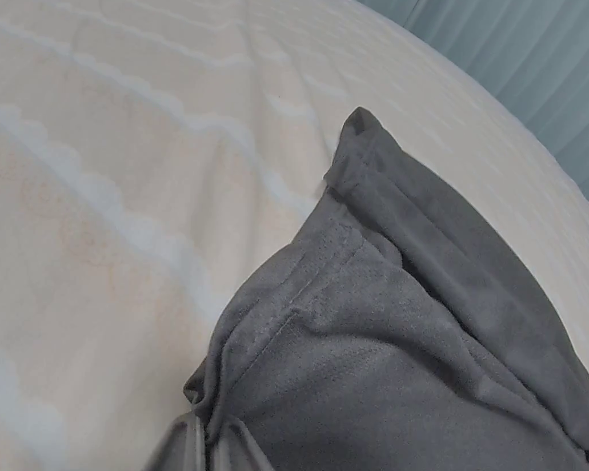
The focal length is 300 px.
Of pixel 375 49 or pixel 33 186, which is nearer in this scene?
pixel 33 186

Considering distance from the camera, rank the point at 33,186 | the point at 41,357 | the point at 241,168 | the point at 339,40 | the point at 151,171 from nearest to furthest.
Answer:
the point at 41,357 → the point at 33,186 → the point at 151,171 → the point at 241,168 → the point at 339,40

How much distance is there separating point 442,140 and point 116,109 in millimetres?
339

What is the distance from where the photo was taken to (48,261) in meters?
0.082

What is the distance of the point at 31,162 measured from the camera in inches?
3.93

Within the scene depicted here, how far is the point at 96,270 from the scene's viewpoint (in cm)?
9.0

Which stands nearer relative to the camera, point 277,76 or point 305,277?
point 305,277

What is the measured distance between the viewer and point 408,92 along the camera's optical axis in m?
0.399

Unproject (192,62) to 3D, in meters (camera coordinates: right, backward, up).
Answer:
(-0.072, -0.210, 0.140)

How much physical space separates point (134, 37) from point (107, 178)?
186mm

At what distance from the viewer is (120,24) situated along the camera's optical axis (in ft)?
0.722

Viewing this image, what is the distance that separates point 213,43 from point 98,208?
0.224m

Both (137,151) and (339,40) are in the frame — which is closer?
(137,151)

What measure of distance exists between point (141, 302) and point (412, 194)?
0.173m

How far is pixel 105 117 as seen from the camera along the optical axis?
13.6cm

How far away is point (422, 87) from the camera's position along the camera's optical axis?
18.18 inches

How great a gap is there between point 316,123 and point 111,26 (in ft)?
0.693

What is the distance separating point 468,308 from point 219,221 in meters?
0.153

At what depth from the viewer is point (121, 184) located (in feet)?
0.380

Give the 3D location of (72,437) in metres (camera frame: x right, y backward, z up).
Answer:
(-0.062, -0.058, -0.060)

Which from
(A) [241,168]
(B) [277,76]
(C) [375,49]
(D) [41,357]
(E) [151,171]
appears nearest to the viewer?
(D) [41,357]

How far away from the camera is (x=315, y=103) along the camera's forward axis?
0.244 metres

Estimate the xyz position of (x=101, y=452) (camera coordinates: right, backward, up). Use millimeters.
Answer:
(-53, -60, -64)
